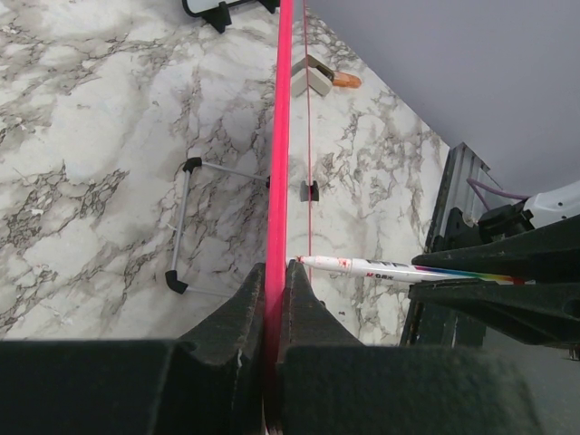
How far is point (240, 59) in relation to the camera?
0.577 metres

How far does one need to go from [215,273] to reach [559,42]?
69.5cm

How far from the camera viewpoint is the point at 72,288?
0.324 metres

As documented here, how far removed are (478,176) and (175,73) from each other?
2.120ft

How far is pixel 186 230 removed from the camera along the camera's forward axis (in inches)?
15.89

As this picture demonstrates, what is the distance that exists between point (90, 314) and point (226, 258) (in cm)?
13.9

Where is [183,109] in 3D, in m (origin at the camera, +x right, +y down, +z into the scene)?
(-0.128, -0.130, 0.474)

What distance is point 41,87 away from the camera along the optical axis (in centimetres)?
38.9

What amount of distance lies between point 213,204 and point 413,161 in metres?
0.428

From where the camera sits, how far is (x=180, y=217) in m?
0.401

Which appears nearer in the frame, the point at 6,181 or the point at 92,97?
the point at 6,181

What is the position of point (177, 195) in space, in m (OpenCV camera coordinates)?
(-0.119, -0.023, 0.418)

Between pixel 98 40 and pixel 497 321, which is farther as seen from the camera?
pixel 98 40

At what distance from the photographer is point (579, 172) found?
78.2 cm

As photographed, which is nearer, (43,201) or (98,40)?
(43,201)

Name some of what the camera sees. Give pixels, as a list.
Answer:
- large red-framed whiteboard (278, 136)

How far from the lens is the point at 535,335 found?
0.690 feet

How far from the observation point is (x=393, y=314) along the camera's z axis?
0.512 meters
